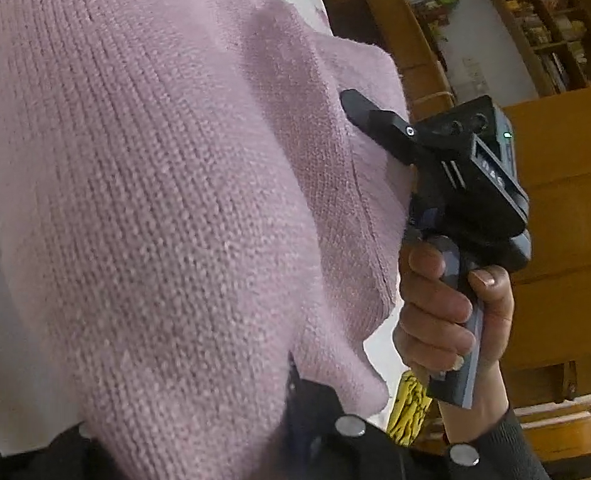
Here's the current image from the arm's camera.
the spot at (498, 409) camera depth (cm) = 28.0
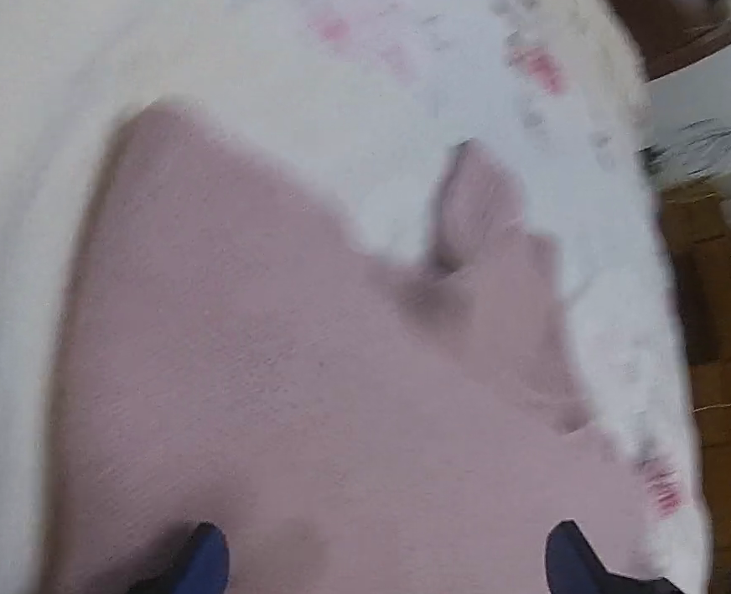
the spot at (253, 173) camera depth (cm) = 18.0
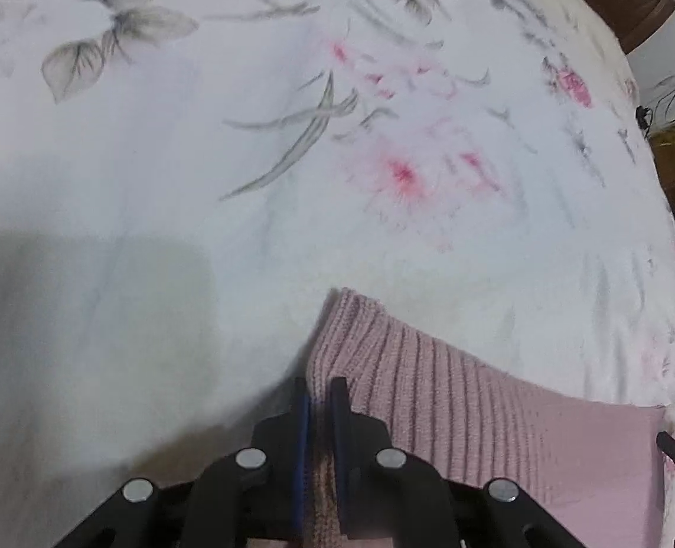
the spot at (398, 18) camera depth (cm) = 22.0
